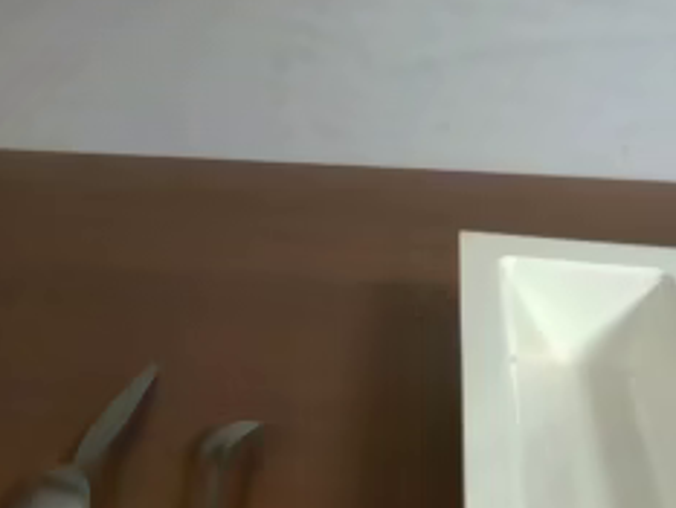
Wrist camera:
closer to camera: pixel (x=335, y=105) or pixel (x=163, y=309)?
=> Pixel (x=163, y=309).
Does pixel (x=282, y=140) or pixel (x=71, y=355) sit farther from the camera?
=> Pixel (x=282, y=140).
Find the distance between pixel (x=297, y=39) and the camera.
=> 0.587 m.
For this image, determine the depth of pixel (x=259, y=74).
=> 0.597 m.
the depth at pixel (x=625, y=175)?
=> 0.616 m.
